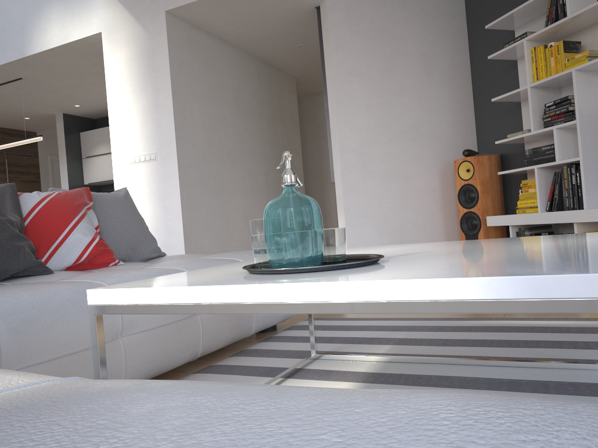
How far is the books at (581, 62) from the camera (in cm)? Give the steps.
Edge pixels: (565, 68), (597, 57)
Physical size ≈ 23.7 cm
Size in pixels = √((597 − 565)² + (68 − 57)²) = 34 px
Focal length ≈ 520 px
Distance from the camera = focal length × physical size / size in pixels = 520 × 23.7 / 34 = 362.5 cm
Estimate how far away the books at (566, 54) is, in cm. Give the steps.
Edge pixels: (563, 40), (563, 70)
Physical size ≈ 21.3 cm
Size in pixels = 70 − 40 = 30 px
Distance from the camera = focal length × physical size / size in pixels = 520 × 21.3 / 30 = 369.2 cm
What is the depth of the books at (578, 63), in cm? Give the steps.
Edge pixels: (564, 68), (596, 56)
Physical size ≈ 23.1 cm
Size in pixels = √((596 − 564)² + (68 − 56)²) = 34 px
Distance from the camera = focal length × physical size / size in pixels = 520 × 23.1 / 34 = 353.3 cm
